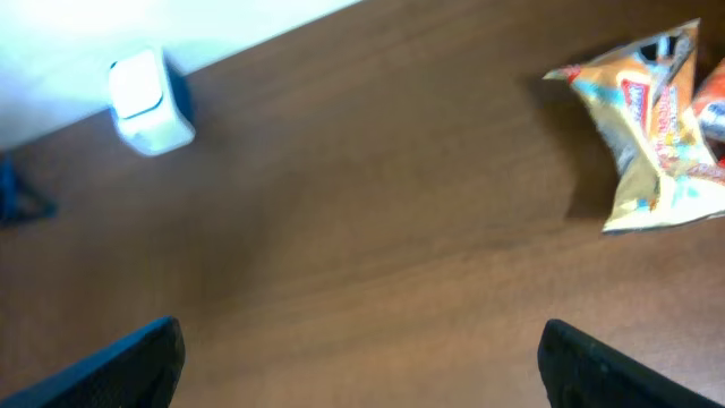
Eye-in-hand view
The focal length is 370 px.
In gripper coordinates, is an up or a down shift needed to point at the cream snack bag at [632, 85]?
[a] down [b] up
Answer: [b]
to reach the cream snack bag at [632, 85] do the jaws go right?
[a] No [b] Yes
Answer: [b]
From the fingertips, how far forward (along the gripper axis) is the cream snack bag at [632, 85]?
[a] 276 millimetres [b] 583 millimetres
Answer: [a]
